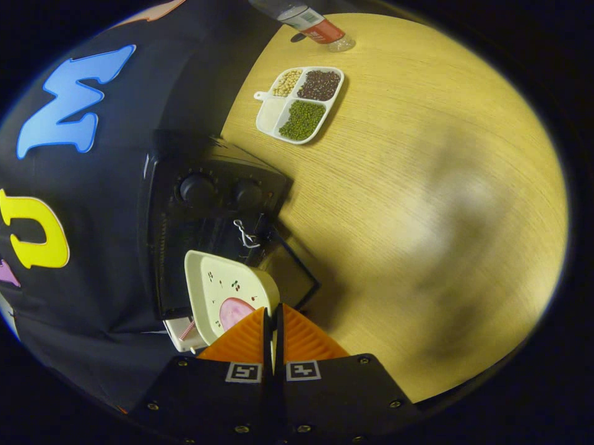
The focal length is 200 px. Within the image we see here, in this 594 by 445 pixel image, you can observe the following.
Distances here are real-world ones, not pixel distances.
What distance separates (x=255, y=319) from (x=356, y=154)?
8.44 inches

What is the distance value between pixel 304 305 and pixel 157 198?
0.257m

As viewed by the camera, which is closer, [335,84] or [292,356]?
[292,356]

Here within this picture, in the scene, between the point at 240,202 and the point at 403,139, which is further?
the point at 240,202

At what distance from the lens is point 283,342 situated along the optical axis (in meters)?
0.089

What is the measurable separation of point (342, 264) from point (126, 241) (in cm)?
54.0

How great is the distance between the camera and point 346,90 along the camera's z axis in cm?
20.5

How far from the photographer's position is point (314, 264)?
26.6 centimetres

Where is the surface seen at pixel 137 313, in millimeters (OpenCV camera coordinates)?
(-565, 378, 465)

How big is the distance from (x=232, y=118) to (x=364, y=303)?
0.500 metres

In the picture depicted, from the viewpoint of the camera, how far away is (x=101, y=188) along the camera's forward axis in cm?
27.3

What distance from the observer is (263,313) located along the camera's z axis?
0.122 m

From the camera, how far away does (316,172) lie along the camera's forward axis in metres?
0.257

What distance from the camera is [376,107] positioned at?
7.26 inches

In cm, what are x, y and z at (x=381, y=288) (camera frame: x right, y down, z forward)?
(9.8, 8.3, 19.8)

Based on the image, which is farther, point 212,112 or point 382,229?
point 212,112

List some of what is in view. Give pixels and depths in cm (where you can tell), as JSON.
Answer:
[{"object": "black electric oven", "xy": [206, 204], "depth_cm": 20.3}, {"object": "bottle", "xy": [311, 25]}, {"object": "cream plate", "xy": [224, 287], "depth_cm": 18.9}, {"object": "white divided tray", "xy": [301, 104], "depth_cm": 24.4}]

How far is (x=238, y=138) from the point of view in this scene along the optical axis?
38.8cm
